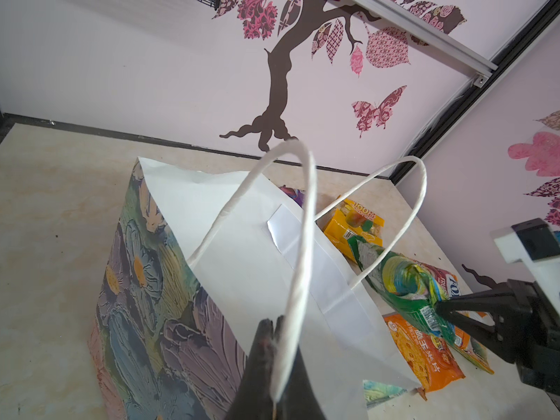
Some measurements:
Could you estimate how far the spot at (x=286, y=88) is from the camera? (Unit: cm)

About 60.8 centimeters

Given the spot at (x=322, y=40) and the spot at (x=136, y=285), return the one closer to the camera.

The spot at (x=136, y=285)

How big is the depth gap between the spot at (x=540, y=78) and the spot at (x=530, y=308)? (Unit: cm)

About 37.9 centimeters

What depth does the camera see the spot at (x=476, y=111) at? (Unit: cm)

About 76.5 centimeters

